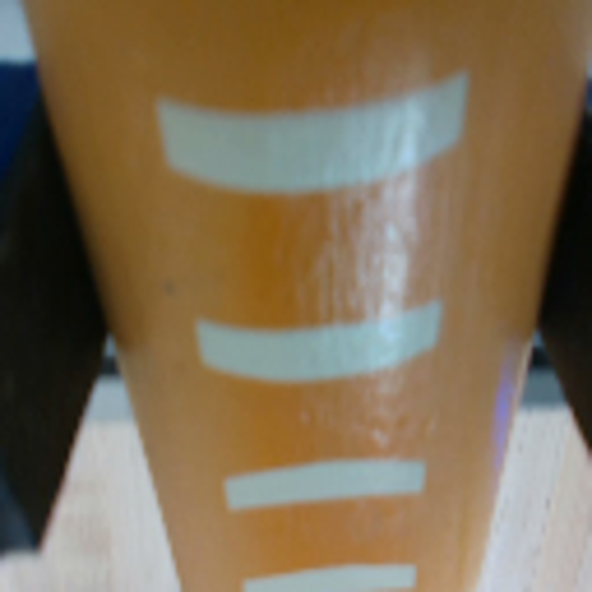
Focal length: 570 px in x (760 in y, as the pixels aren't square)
<question>Tell which is farther away: the spot at pixel x=543, y=534 or the spot at pixel x=108, y=469.</question>
<answer>The spot at pixel x=543, y=534.</answer>
<question>Tell which is farther away: the spot at pixel x=538, y=450 or the spot at pixel x=557, y=400.</question>
<answer>The spot at pixel x=538, y=450.</answer>
<question>Tell which is farther away: the spot at pixel x=113, y=441 or the spot at pixel x=534, y=511.</question>
<answer>The spot at pixel x=534, y=511.</answer>
